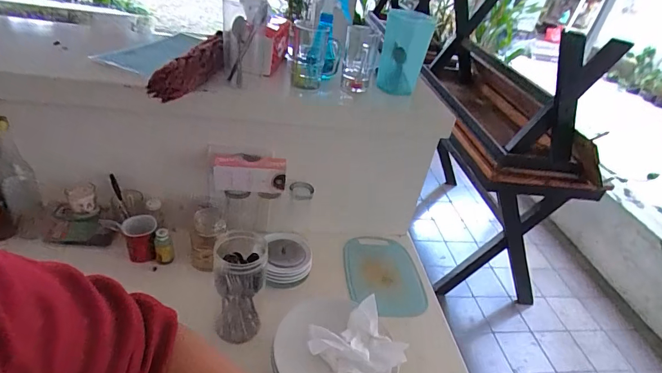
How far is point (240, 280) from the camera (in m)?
0.65
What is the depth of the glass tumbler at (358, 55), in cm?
85.6
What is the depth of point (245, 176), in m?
0.79
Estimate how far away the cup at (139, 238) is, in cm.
81.9
